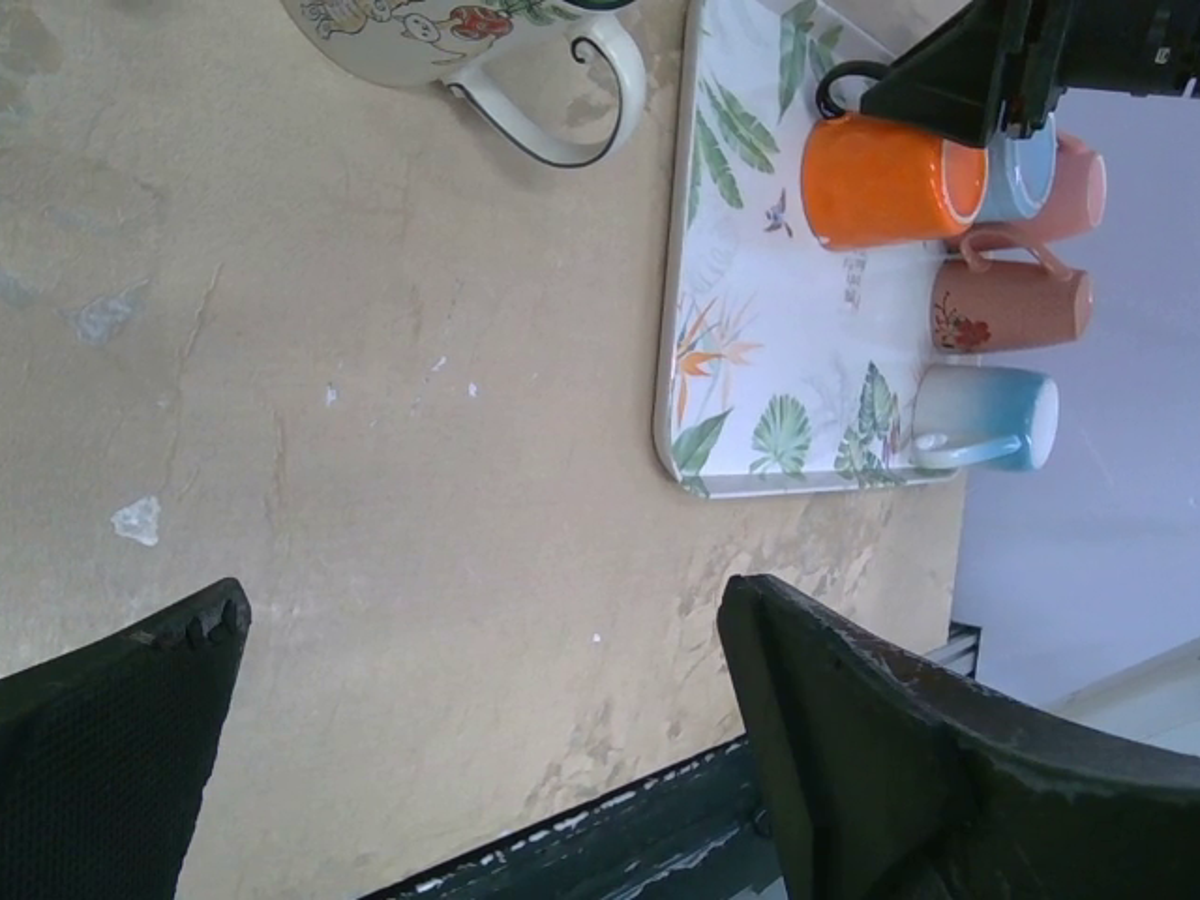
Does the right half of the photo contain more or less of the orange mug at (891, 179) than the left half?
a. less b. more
b
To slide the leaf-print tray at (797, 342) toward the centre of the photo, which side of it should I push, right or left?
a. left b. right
b
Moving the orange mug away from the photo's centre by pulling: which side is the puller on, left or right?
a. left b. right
b
